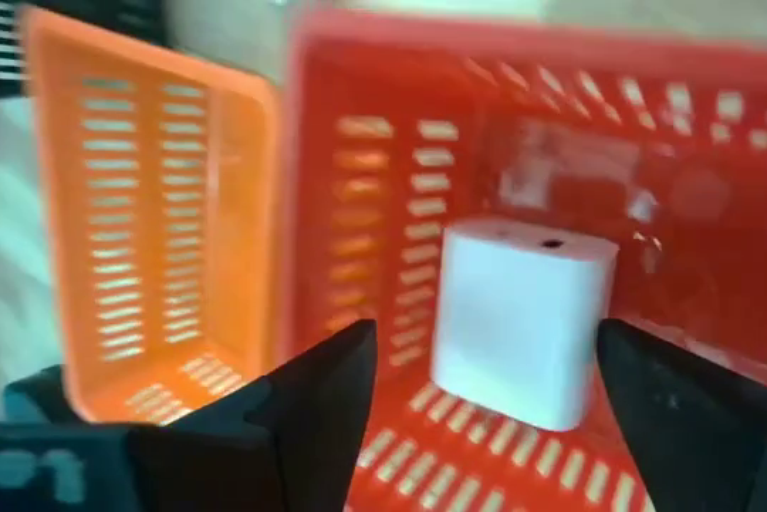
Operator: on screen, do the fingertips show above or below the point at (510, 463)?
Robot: above
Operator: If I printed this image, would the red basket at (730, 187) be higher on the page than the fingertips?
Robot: yes
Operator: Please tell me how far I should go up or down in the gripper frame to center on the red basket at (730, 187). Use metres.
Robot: 0.035 meters up
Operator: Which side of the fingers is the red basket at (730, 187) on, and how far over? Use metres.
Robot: 0.056 meters to the right
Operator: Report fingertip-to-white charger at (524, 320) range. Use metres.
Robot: 0.012 meters
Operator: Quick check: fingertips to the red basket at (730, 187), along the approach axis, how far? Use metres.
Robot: 0.010 meters
